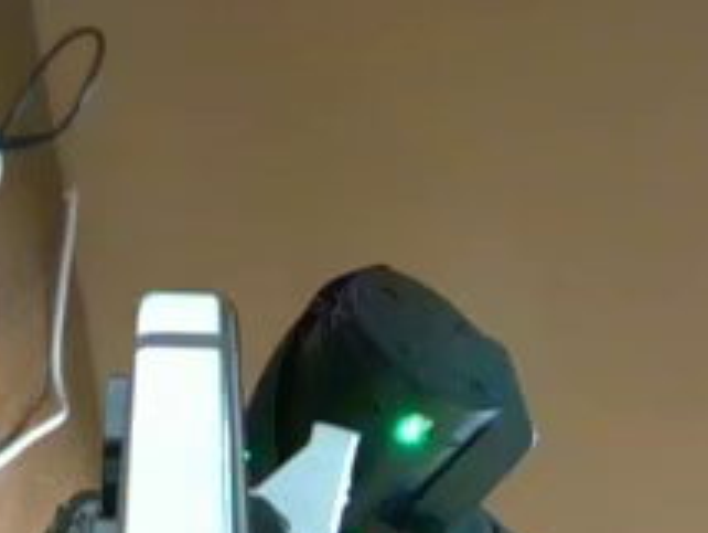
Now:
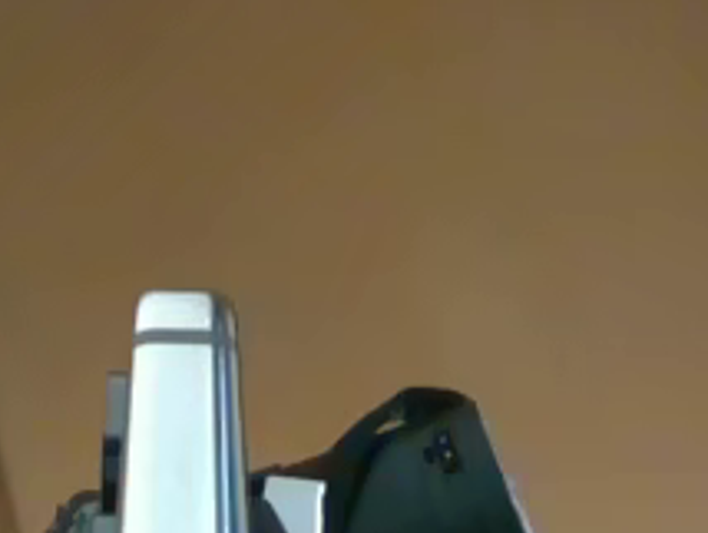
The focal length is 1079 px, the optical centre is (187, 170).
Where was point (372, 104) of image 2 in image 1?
[489, 95]
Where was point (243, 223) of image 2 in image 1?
[353, 202]
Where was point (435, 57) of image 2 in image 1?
[555, 53]
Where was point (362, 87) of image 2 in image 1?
[480, 78]
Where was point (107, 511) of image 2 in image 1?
on the gripper
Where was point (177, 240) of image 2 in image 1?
[288, 213]
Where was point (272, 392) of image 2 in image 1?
hidden
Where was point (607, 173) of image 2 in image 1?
out of view
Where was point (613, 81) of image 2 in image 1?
out of view
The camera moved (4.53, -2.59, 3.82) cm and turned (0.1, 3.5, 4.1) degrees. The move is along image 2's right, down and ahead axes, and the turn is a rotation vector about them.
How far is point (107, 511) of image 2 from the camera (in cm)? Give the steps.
In image 1: it moves with the camera, so can't triangulate
Depth ≈ 8.9 cm
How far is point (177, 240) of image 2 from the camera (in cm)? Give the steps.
In image 1: (288, 213)
Lens distortion: small
Without the rotation = (288, 213) rotated by (-0.1, -3.5, -4.1) degrees = (225, 210)
Shift in x = 225 - 177 = 48 px
Pixels from centre = 225 - 187 = 38 px
Depth = (focal length · move right - pixels from centre · move ahead) / shift = (1079 · 4.53 - 38 · 3.82) / 48 = (4887.87 - 145.16) / 48 = 4742.71 / 48 = 98.8 cm
